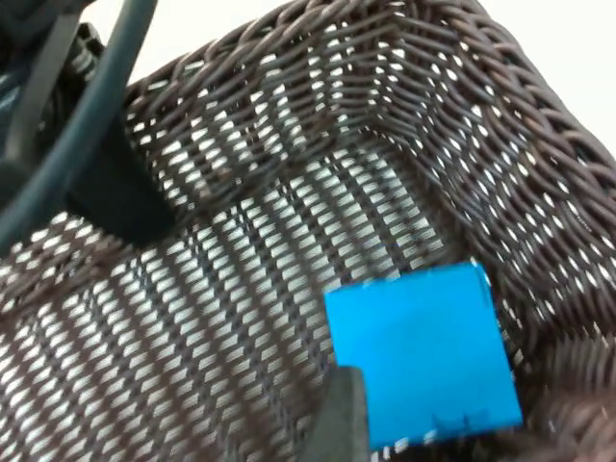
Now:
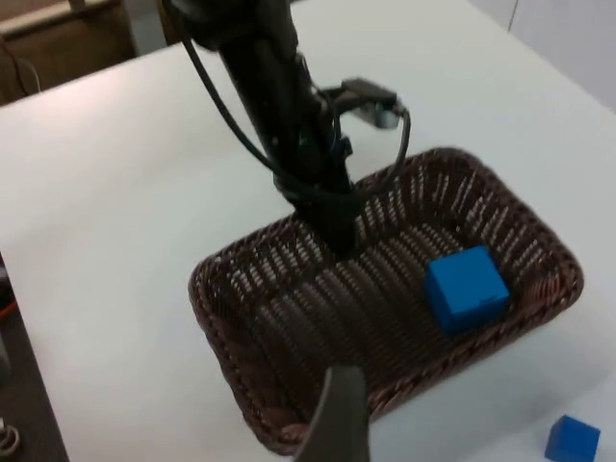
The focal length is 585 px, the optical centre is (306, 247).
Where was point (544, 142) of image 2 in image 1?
out of view
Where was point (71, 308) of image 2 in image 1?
out of view
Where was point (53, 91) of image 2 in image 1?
out of view
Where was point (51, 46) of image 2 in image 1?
out of view
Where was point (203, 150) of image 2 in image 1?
hidden
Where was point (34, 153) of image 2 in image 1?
out of view
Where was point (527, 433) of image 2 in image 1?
out of view
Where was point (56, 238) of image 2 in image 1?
out of view
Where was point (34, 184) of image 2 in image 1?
out of view
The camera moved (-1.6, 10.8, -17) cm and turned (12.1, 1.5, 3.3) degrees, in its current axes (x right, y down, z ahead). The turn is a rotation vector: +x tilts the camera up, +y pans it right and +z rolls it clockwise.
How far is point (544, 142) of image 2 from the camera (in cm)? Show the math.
In image 1: out of view, so can't triangulate
Depth ≈ 69.4 cm
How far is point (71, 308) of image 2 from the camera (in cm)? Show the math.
In image 1: out of view, so can't triangulate
Depth ≈ 56.3 cm
